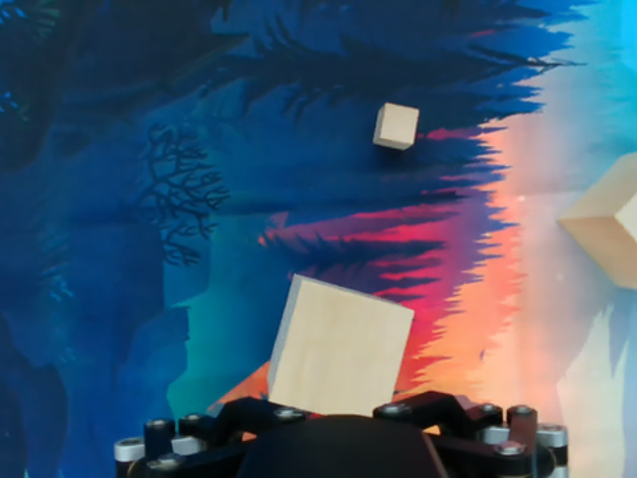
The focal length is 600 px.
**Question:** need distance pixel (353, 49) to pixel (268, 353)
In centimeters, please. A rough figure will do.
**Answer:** 18

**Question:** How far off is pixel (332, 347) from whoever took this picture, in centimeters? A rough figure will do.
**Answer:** 29

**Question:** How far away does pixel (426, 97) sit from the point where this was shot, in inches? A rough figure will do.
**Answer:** 14

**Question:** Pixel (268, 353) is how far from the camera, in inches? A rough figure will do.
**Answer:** 14

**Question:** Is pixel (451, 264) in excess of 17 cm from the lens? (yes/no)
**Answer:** yes

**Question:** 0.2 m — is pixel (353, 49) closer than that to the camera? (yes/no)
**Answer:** no

